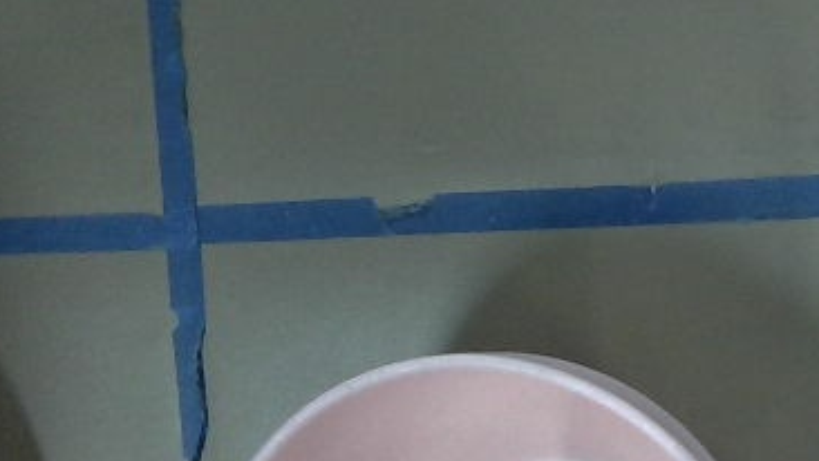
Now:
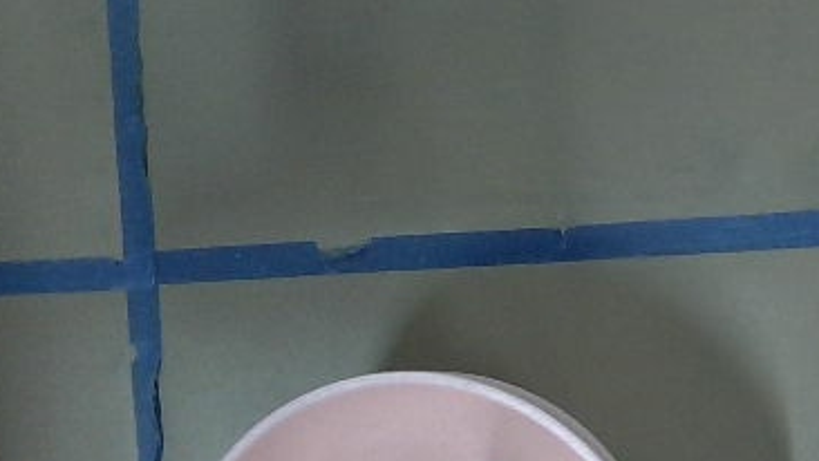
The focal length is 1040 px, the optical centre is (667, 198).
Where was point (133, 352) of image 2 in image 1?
[175, 319]
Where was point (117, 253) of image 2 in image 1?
[156, 209]
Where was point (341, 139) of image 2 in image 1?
[400, 81]
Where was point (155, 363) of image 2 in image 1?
[198, 332]
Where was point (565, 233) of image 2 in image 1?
[655, 192]
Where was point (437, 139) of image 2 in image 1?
[509, 81]
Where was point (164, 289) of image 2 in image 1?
[208, 250]
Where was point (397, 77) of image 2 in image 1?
[463, 9]
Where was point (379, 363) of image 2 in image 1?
[443, 338]
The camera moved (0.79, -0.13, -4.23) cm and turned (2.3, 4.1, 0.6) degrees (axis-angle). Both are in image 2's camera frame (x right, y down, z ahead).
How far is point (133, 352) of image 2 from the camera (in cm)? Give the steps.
Same point in image 1: (175, 319)
Lens distortion: small
Without the rotation = (175, 319) rotated by (-2.3, -4.1, -0.6) degrees = (79, 373)
Parallax in x = 79 - 133 = -54 px
Pixels from centre = 79 - 667 = -588 px
Depth = (focal length · move right - pixels from centre · move ahead) / parallax = (1040 · 0.79 - (-588) · (-4.23)) / (-54) = (821.6 - 2487.24) / (-54) = -1665.64 / (-54) = 30.8 cm
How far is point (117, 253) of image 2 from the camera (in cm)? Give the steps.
Same point in image 1: (156, 209)
Lens distortion: small
Without the rotation = (156, 209) rotated by (-2.3, -4.1, -0.6) degrees = (60, 258)
Parallax in x = 60 - 117 = -57 px
Pixels from centre = 60 - 667 = -607 px
Depth = (focal length · move right - pixels from centre · move ahead) / parallax = (1040 · 0.79 - (-607) · (-4.23)) / (-57) = (821.6 - 2567.61) / (-57) = -1746.01 / (-57) = 30.6 cm
